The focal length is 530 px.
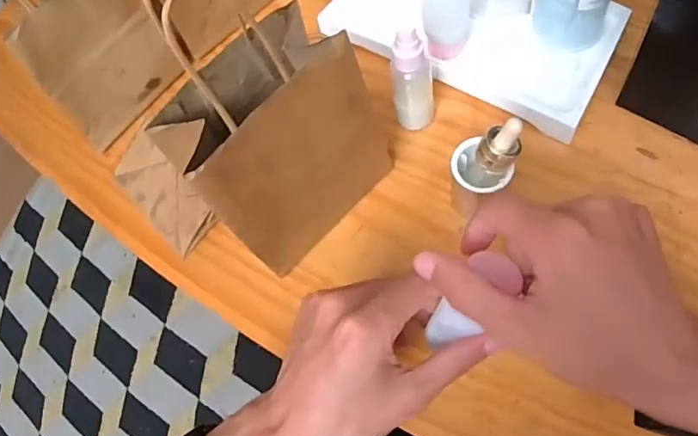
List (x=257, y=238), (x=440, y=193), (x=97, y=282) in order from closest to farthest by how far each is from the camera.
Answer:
(x=257, y=238)
(x=440, y=193)
(x=97, y=282)

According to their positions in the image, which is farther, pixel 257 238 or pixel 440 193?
pixel 440 193

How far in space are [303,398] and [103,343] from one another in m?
1.143

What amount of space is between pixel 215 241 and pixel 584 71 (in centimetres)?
33.5

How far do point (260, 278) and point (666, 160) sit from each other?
1.115 feet

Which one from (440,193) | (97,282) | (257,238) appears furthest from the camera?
(97,282)

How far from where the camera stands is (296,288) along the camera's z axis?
0.388 meters

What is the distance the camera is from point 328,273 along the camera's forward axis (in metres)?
0.391

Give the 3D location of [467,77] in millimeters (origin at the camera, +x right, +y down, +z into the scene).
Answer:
(97, -118, 420)

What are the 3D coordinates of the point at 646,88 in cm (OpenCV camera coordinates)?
(28.8, -12.6, 44.3)

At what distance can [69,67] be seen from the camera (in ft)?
1.339

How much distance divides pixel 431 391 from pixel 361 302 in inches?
2.44

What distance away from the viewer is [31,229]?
1376 millimetres

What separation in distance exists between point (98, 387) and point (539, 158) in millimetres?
1184

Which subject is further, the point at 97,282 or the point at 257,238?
the point at 97,282

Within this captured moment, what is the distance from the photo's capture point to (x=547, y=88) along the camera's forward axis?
0.397 meters

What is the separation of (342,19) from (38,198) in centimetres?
137.1

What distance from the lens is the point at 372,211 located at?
400 mm

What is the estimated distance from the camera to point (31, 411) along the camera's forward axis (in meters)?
1.164

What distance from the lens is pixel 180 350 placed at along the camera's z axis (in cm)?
115.8

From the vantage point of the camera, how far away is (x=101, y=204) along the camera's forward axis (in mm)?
455

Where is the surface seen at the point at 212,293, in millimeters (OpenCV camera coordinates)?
(-108, 59, 399)
